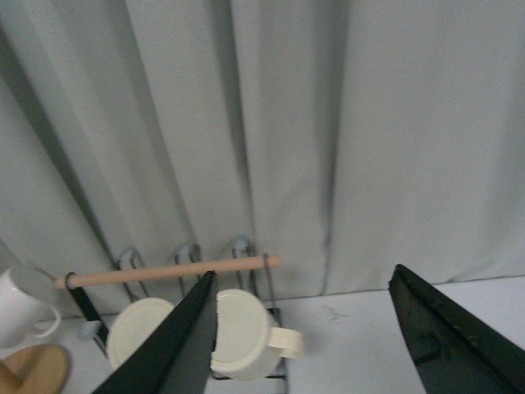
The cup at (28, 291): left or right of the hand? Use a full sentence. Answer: To bring the tool in line with the cup at (28, 291), nudge it left.
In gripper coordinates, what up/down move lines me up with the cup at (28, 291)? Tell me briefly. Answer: It's 21.0 cm down in the gripper's frame.
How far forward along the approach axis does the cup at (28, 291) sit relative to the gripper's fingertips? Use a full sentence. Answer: The fingertips would draw even with the cup at (28, 291) after a forward move of 19.6 cm.
